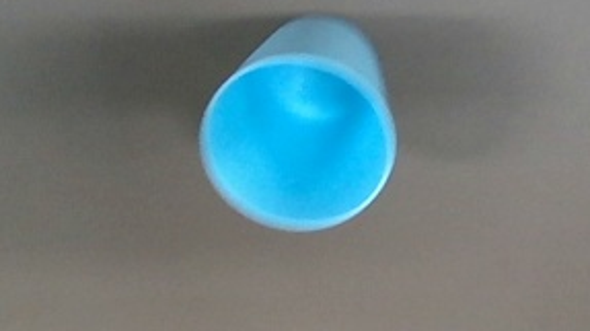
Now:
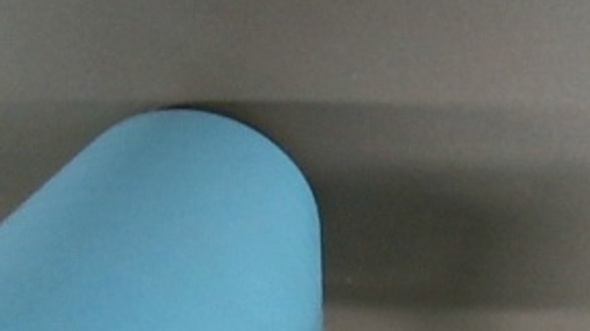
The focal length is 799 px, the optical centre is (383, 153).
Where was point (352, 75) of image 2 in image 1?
out of view
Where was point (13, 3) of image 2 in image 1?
out of view
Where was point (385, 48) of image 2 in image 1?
out of view
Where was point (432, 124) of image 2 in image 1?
[439, 22]
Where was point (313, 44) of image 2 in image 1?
out of view
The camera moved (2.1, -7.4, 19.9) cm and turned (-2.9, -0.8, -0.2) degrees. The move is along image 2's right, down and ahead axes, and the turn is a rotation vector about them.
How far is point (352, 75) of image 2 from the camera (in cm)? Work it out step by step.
Match in image 1: out of view, so can't triangulate
Depth ≈ 16.7 cm
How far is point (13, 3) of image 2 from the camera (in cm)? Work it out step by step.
Match in image 1: out of view, so can't triangulate
Depth ≈ 16.3 cm
